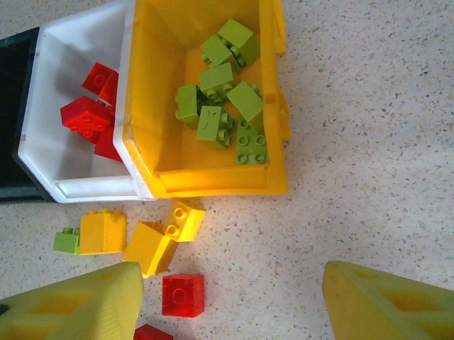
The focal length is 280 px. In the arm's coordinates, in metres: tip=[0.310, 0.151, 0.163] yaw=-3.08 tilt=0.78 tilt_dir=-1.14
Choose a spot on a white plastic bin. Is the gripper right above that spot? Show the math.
White plastic bin: at (74, 42)
Where the gripper would land: (293, 257)
Offset right in the image ≈ -0.206 m
Offset up in the image ≈ 0.223 m
Image right, in the arm's axes = (cos(yaw), sin(yaw)) = (cos(-3.08), sin(-3.08)) = (-0.998, -0.062)
Image up, in the arm's axes = (-sin(yaw), cos(yaw)) = (0.062, -0.998)
Move = offset right × image right + offset up × image up = -0.206 × (-0.998, -0.062) + 0.223 × (0.062, -0.998) = (0.219, -0.210) m
Goal = tip + move = (0.310, 0.151) + (0.219, -0.210) = (0.529, -0.059) m
Length of the move = √(0.219² + (-0.210)²) = 0.303 m
Lined up (within 0.02 m)? 0.303 ≥ 0.02, so no
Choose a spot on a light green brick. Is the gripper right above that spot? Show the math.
Light green brick: at (216, 124)
Where the gripper would land: (293, 257)
Offset right in the image ≈ -0.052 m
Offset up in the image ≈ 0.112 m
Image right, in the arm's axes = (cos(yaw), sin(yaw)) = (cos(-3.08), sin(-3.08)) = (-0.998, -0.062)
Image up, in the arm's axes = (-sin(yaw), cos(yaw)) = (0.062, -0.998)
Move = offset right × image right + offset up × image up = -0.052 × (-0.998, -0.062) + 0.112 × (0.062, -0.998) = (0.059, -0.109) m
Goal = tip + move = (0.310, 0.151) + (0.059, -0.109) = (0.369, 0.042) m
Length of the move = √(0.059² + (-0.109)²) = 0.124 m
Lined up (within 0.02 m)? 0.124 ≥ 0.02, so no
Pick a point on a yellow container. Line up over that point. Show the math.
Yellow container: at (169, 21)
Where the gripper would land: (293, 257)
Offset right in the image ≈ -0.093 m
Offset up in the image ≈ 0.217 m
Image right, in the arm's axes = (cos(yaw), sin(yaw)) = (cos(-3.08), sin(-3.08)) = (-0.998, -0.062)
Image up, in the arm's axes = (-sin(yaw), cos(yaw)) = (0.062, -0.998)
Move = offset right × image right + offset up × image up = -0.093 × (-0.998, -0.062) + 0.217 × (0.062, -0.998) = (0.106, -0.211) m
Goal = tip + move = (0.310, 0.151) + (0.106, -0.211) = (0.416, -0.060) m
Length of the move = √(0.106² + (-0.211)²) = 0.236 m
Lined up before the move (within 0.02 m)? 0.236 ≥ 0.02, so no
